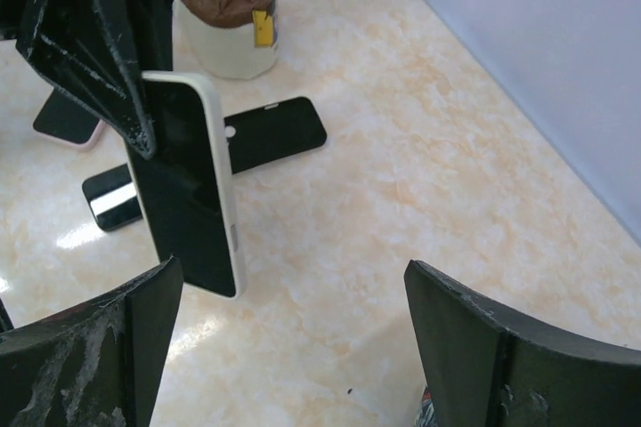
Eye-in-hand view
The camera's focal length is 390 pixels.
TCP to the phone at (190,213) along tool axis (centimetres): 7.5
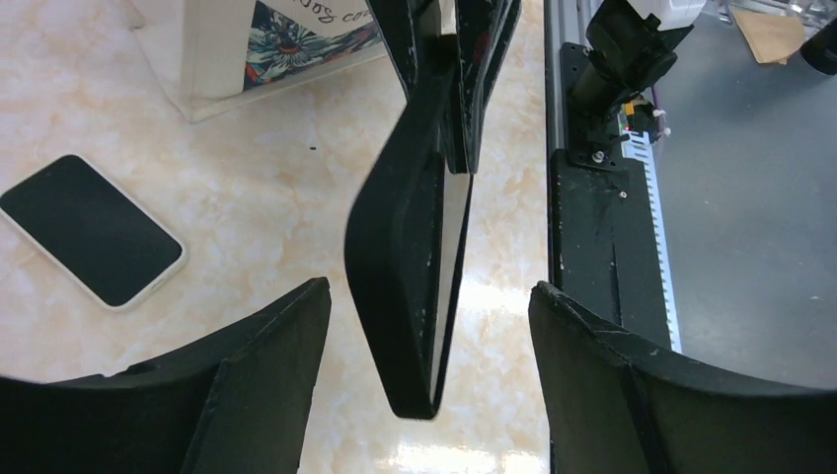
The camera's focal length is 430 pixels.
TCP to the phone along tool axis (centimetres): 15.3
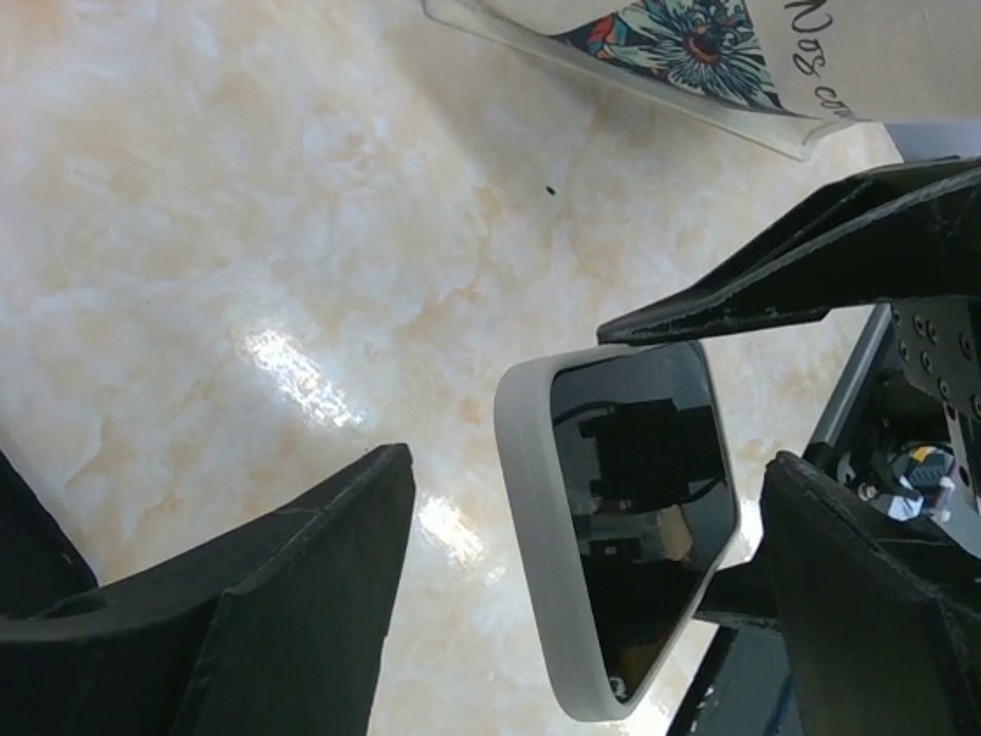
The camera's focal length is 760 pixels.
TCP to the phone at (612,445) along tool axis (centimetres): 1.5
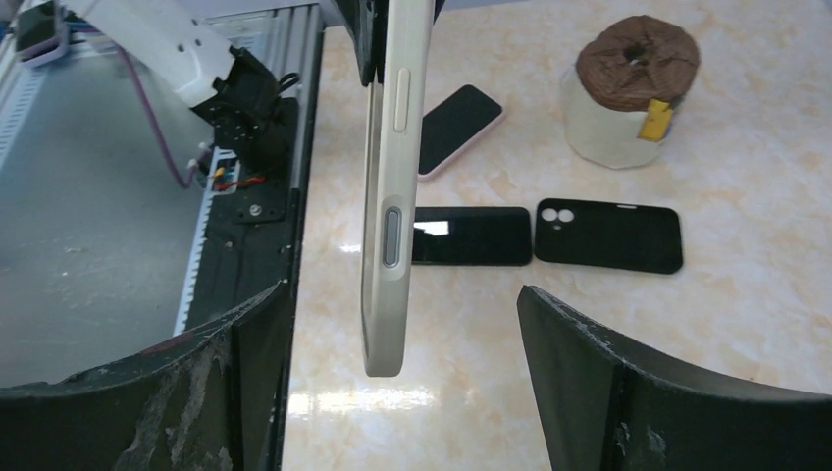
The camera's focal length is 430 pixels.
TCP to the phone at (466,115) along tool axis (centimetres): 39.8
